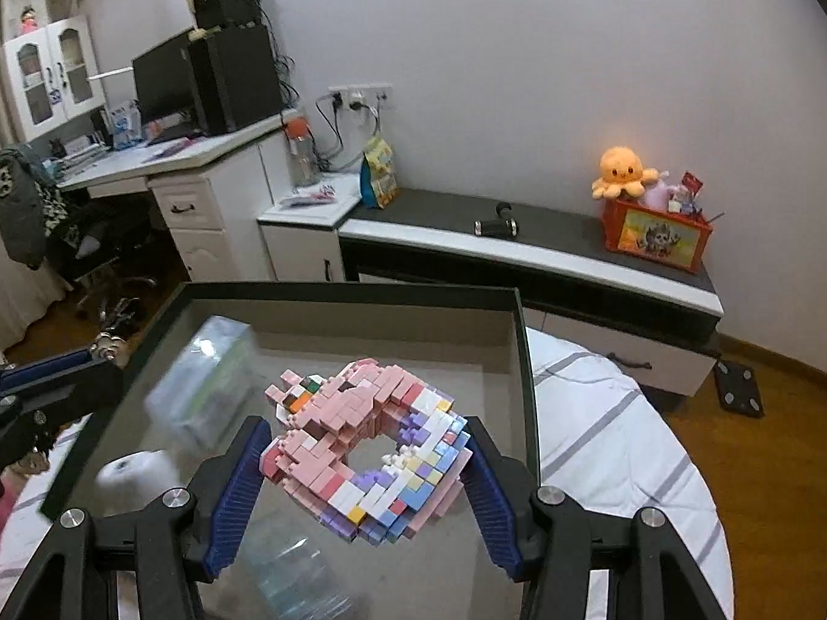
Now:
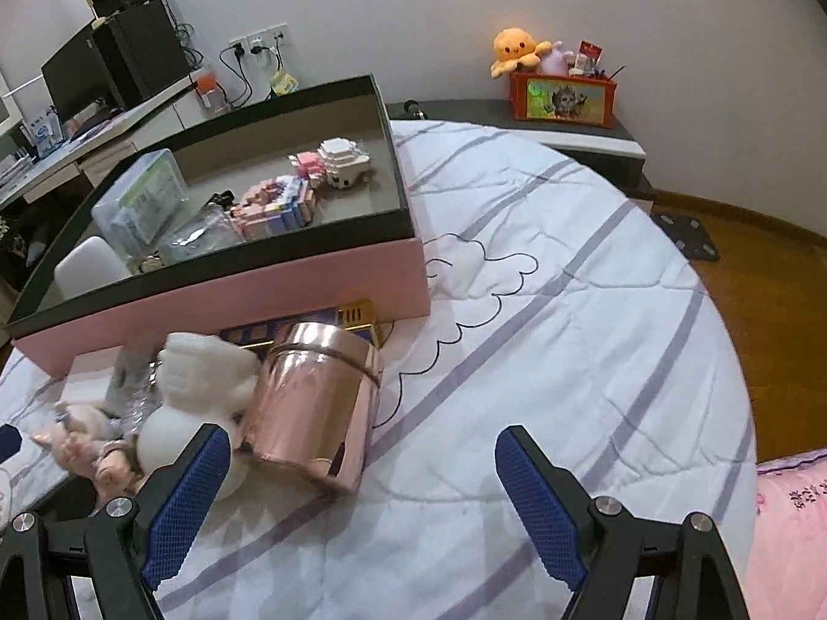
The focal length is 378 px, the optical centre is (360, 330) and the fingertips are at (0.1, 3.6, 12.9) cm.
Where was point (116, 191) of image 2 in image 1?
[179, 378]
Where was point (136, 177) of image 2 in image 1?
[204, 372]
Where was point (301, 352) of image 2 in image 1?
out of view
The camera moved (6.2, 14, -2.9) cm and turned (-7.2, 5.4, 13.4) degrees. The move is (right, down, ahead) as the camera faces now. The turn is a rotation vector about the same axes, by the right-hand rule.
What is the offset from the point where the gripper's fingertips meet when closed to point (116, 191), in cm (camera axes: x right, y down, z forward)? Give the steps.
Match in image 1: (179, 378)
Lens distortion: too large to triangulate
Depth ≈ 23.2 cm
Right of the camera ≈ -18.8 cm
Down from the camera ≈ -10.7 cm
Offset = (right, down, depth) - fingertips = (-18.8, -10.7, 23.2) - (0.1, 3.6, 12.9) = (-18.9, -14.3, 10.3) cm
Between the fingers? no
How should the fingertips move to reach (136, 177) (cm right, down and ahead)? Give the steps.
Match in image 1: (204, 372)
Lens distortion: too large to triangulate
Depth ≈ 23.9 cm
Right of the camera ≈ -17.5 cm
Down from the camera ≈ -11.9 cm
Offset = (right, down, depth) - fingertips = (-17.5, -11.9, 23.9) - (0.1, 3.6, 12.9) = (-17.6, -15.5, 11.0) cm
Between the fingers? no
